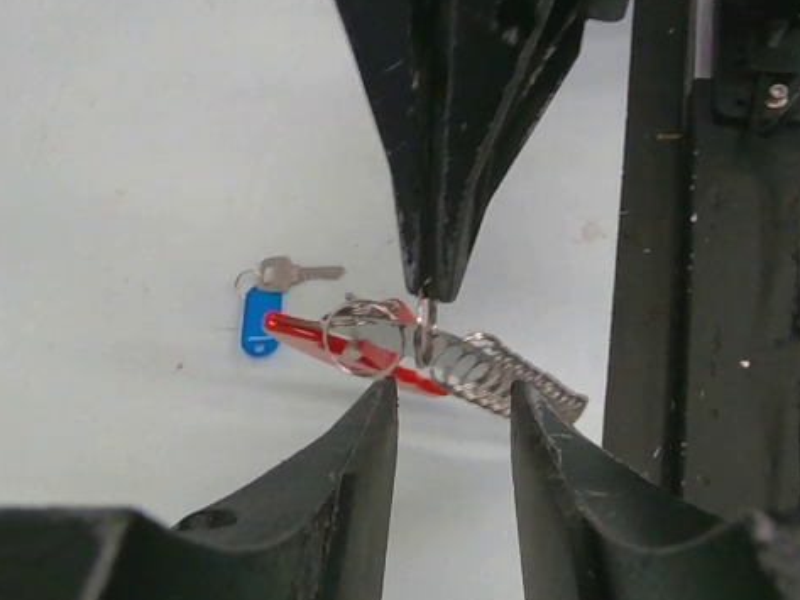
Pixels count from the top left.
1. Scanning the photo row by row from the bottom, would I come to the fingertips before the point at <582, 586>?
no
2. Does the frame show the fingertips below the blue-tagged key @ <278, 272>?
yes
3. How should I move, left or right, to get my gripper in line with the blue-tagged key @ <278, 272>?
left
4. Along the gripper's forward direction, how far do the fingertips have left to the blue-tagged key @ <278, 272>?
approximately 19.6 cm
